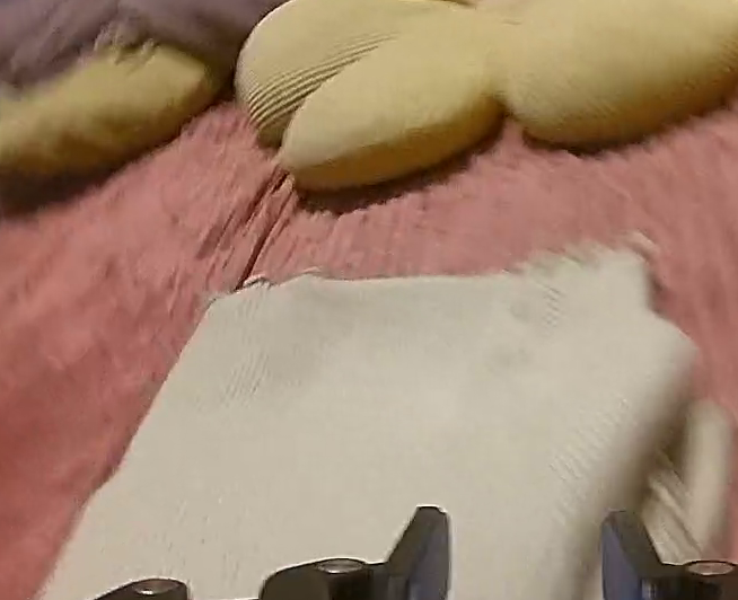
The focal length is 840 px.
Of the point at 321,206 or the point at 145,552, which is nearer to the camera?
the point at 145,552

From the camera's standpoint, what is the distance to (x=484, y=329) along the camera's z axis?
0.30m

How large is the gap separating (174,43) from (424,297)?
629mm

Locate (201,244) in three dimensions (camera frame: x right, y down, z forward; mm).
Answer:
(-114, -38, 564)

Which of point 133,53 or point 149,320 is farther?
point 133,53

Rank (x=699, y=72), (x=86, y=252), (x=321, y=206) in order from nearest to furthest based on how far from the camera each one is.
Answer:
1. (x=699, y=72)
2. (x=321, y=206)
3. (x=86, y=252)

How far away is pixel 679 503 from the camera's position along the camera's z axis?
0.726 ft

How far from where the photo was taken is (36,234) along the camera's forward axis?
2.664 feet

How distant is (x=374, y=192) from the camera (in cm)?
51.6

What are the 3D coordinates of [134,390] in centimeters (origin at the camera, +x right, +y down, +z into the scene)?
(-13.1, 4.9, 45.4)

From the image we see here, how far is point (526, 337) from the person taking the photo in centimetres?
28.8

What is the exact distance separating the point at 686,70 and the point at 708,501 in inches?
10.59

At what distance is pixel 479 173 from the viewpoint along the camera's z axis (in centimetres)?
47.8

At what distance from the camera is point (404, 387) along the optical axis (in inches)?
11.65

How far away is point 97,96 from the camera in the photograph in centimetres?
83.5

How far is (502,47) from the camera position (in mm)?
503

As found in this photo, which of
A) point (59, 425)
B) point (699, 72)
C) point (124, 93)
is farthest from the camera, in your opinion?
point (124, 93)

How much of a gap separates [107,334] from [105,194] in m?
0.31

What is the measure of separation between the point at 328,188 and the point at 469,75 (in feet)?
0.38

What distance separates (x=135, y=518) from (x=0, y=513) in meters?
0.19

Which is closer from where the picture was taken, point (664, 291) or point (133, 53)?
point (664, 291)

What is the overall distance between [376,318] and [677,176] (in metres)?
0.16

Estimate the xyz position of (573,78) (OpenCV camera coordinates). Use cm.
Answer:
(10.8, -12.1, 43.7)
